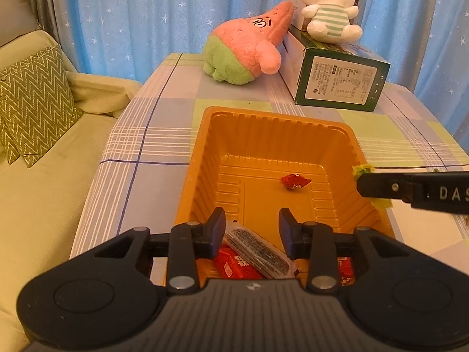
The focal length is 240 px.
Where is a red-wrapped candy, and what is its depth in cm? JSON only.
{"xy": [292, 182], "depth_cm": 31.2}
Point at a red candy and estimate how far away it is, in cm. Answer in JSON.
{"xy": [229, 264], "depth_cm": 20.9}
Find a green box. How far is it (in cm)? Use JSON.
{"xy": [347, 76], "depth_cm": 46.0}
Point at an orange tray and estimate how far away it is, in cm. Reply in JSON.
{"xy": [244, 151], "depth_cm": 35.6}
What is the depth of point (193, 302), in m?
0.052
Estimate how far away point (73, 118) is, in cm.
84.7
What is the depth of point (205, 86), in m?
0.504
